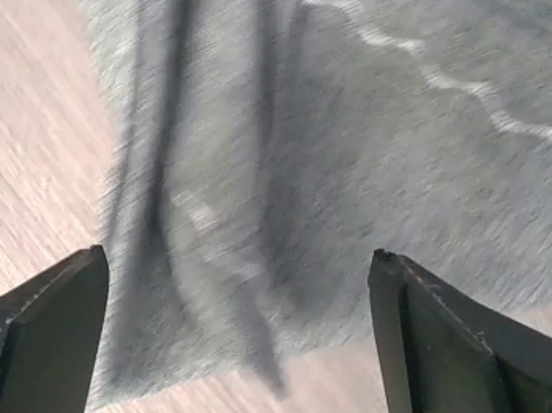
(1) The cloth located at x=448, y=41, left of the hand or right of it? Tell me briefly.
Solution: The cloth lies to the gripper's right.
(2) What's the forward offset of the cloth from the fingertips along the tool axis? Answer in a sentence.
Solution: To be level with the cloth, the gripper must still advance 6.5 cm.
